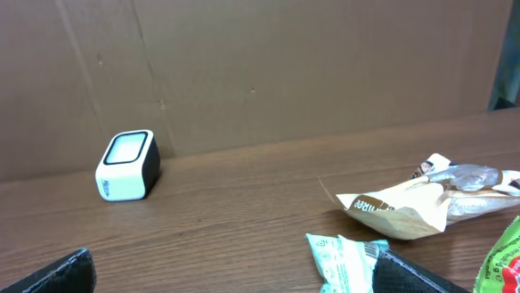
Q: which direction should the robot hand go, and how much, to face the teal packet at (342, 268) straight on
Use centimeters. No need to be exact.
A: right: 10 centimetres; down: 13 centimetres
Q: which direction should the robot hand go, and how much, to face the green packet at (502, 268) straight on
Use centimeters. No need to be exact.
A: right: 19 centimetres; down: 8 centimetres
Q: Sideways distance, fingertips to the scanner at (129, 166) (centimeters)? No need to be exact.
A: left: 18 centimetres
Q: left or right of the gripper, the tan wrapper at (413, 200)?
A: right
Q: Does the TCP fall short of the tan wrapper at (413, 200) after 11 centimetres along its heading? Reply YES or NO.
A: YES
Q: What's the depth to the teal packet at (342, 268) (centimeters)? No need to be exact.
A: 26 centimetres
